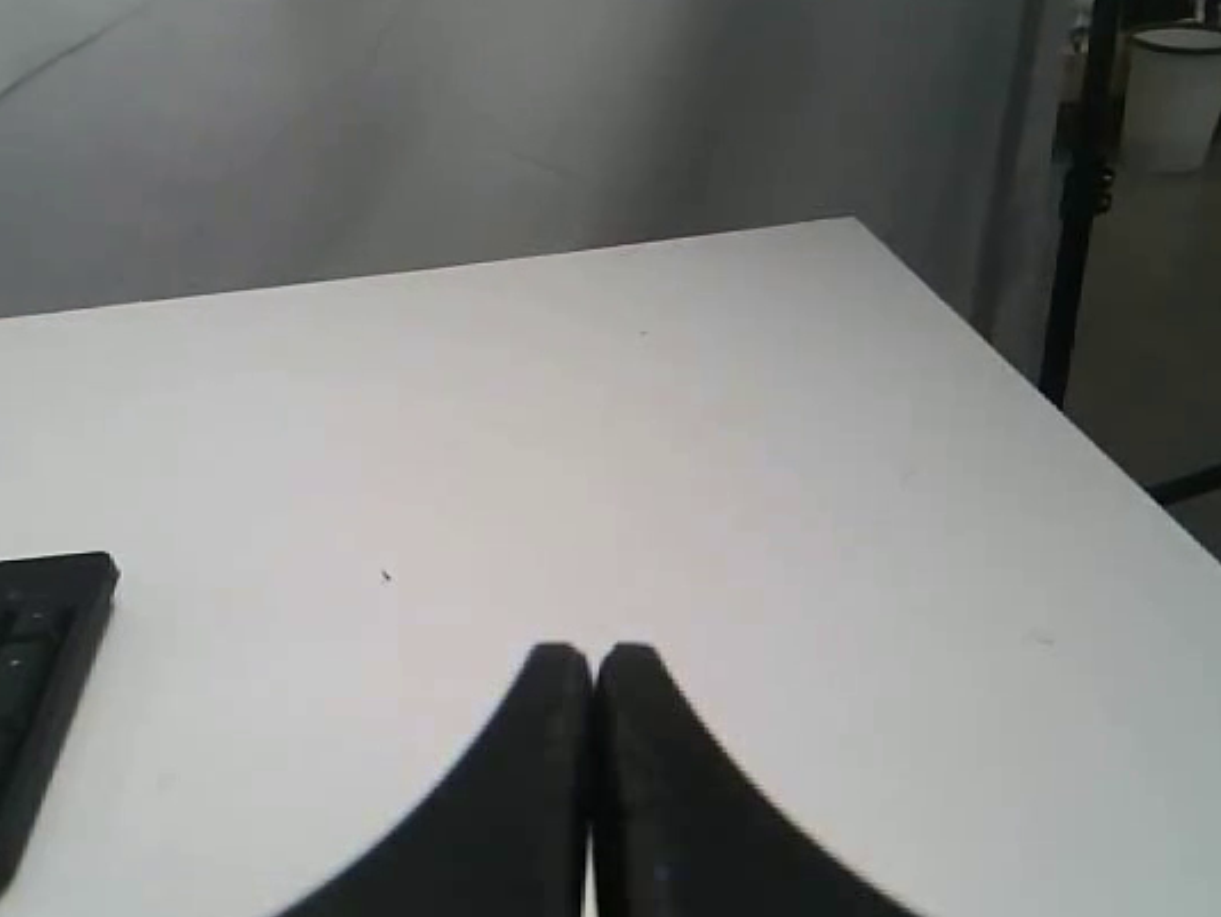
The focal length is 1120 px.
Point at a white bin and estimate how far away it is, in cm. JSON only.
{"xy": [1180, 92], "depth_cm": 259.4}
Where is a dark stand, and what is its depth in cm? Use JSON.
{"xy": [1073, 172], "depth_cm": 89.8}
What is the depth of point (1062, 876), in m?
0.300
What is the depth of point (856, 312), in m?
0.585
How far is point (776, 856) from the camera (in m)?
0.074
